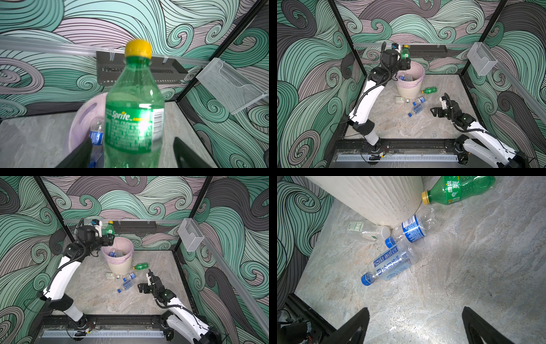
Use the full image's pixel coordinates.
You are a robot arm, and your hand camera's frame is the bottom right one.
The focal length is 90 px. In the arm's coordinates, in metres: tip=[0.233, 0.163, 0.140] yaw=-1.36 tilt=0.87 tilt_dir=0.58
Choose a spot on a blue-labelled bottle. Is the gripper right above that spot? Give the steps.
Blue-labelled bottle: pixel (415, 229)
Going straight down, the gripper lands at: (437, 301)
Error right in the picture: about -0.032 m
Error up in the picture: about 0.151 m
Picture right, in the arm's axes = (cos(yaw), sin(yaw)) = (cos(-1.36), sin(-1.36)) = (0.209, -0.978)
Picture up, in the arm's axes = (-sin(yaw), cos(yaw)) = (0.978, 0.209)
Move = error right * picture right + error up * picture up = -0.032 * (0.209, -0.978) + 0.151 * (0.978, 0.209) = (0.141, 0.063) m
Goal = tip + move = (0.233, 0.163) + (0.141, 0.063) = (0.374, 0.226) m
Length of the move = sqrt(0.141^2 + 0.063^2) = 0.154 m
Lined up (within 0.02 m)? 0.154 >= 0.02, so no
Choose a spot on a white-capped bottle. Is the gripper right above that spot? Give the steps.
White-capped bottle: pixel (364, 230)
Going straight down, the gripper lands at: (437, 301)
Error right in the picture: about -0.198 m
Error up in the picture: about 0.187 m
Picture right, in the arm's axes = (cos(yaw), sin(yaw)) = (cos(-1.36), sin(-1.36)) = (0.209, -0.978)
Picture up, in the arm's axes = (-sin(yaw), cos(yaw)) = (0.978, 0.209)
Move = error right * picture right + error up * picture up = -0.198 * (0.209, -0.978) + 0.187 * (0.978, 0.209) = (0.142, 0.233) m
Goal = tip + move = (0.233, 0.163) + (0.142, 0.233) = (0.375, 0.396) m
Length of the move = sqrt(0.142^2 + 0.233^2) = 0.273 m
Lined up (within 0.02 m)? 0.273 >= 0.02, so no
